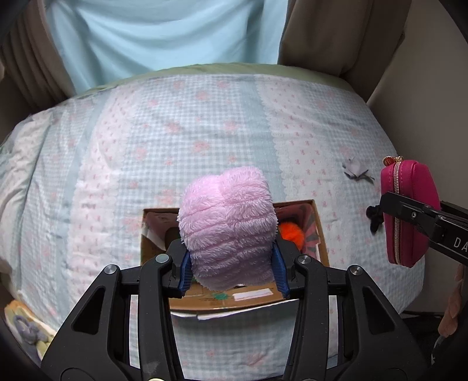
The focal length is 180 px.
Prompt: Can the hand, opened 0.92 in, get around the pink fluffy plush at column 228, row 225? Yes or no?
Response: No.

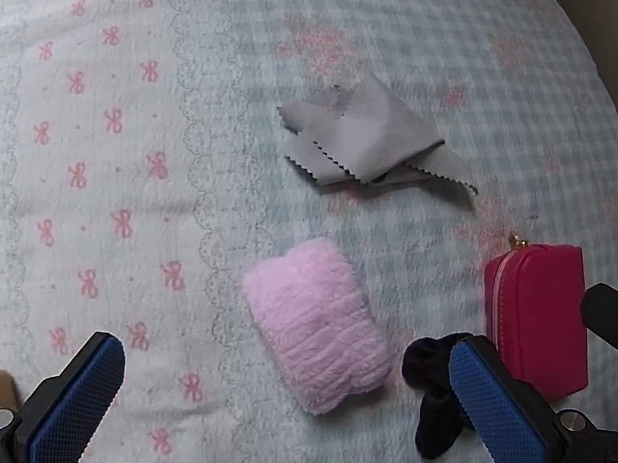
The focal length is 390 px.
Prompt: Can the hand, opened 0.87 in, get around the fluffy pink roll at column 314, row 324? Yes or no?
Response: No.

